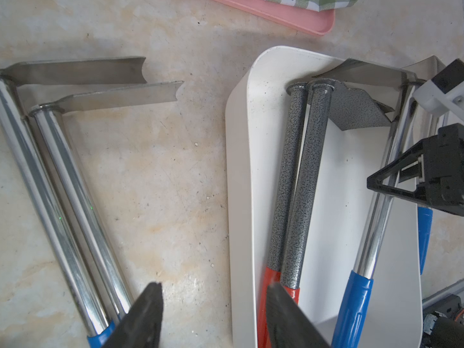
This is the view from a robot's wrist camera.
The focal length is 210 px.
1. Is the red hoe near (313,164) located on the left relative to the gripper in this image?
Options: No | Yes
No
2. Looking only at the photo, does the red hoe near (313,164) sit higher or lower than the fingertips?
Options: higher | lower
higher
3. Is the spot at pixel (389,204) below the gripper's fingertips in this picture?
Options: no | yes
no
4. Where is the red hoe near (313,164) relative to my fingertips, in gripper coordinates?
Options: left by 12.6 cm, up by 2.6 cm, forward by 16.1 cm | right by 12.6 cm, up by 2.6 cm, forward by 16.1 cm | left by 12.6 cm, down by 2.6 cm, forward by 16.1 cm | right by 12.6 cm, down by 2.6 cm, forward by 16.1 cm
right by 12.6 cm, down by 2.6 cm, forward by 16.1 cm
